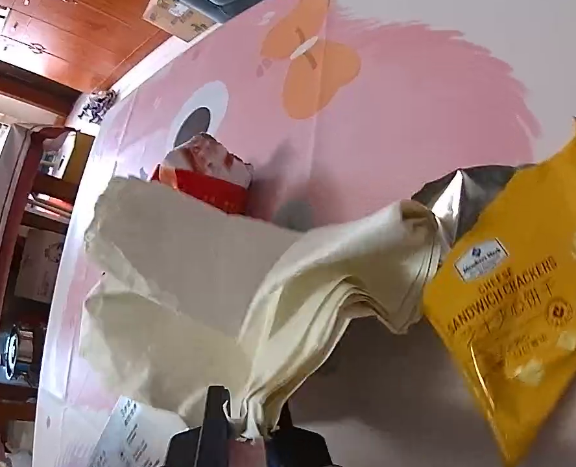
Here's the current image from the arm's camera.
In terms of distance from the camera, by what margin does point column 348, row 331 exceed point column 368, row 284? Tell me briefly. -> It's 0.037 m deeper.
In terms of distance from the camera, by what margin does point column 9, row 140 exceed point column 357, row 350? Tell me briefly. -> It's 0.873 m deeper.
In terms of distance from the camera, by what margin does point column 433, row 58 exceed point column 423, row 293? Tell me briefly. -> It's 0.053 m deeper.
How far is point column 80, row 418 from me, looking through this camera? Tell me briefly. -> I'd estimate 0.272 m.
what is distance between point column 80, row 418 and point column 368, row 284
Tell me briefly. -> Around 0.289 m, point to point.
